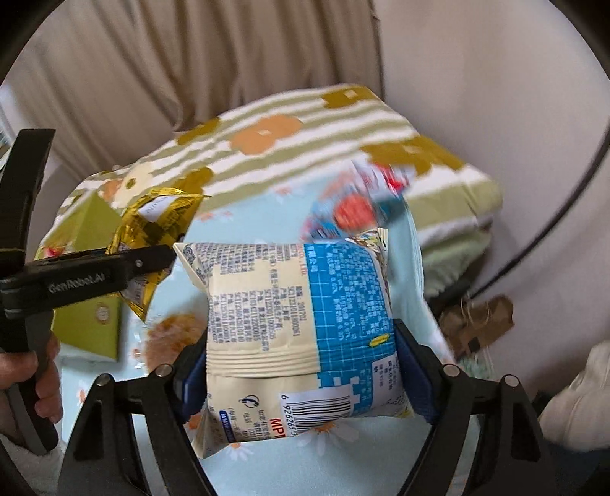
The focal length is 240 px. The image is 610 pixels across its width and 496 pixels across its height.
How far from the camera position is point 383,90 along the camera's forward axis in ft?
3.432

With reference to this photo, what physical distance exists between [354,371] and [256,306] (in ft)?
0.145

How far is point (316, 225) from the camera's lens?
23.1cm

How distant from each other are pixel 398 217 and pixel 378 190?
1.97 inches

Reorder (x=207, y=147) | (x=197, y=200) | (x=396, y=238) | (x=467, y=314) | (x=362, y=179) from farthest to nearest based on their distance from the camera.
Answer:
1. (x=207, y=147)
2. (x=467, y=314)
3. (x=396, y=238)
4. (x=362, y=179)
5. (x=197, y=200)

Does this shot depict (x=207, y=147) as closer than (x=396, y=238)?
No

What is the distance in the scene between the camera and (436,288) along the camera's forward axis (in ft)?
1.652

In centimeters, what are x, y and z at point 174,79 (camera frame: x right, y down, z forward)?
(-67.8, -89.6, 85.4)

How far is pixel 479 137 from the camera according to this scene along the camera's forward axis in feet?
1.772

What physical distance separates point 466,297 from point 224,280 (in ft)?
2.280

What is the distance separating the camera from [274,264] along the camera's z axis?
9.5cm

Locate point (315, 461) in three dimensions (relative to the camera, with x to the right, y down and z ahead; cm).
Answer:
(0.8, 18.4, 14.0)

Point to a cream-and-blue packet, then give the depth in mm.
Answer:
[297,327], 81 mm

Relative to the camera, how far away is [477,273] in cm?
62.5

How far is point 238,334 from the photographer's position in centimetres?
8.1

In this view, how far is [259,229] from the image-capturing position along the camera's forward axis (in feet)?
0.979

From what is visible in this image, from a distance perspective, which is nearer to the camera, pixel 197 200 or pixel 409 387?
pixel 409 387

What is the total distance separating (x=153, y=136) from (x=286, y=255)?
1566 mm
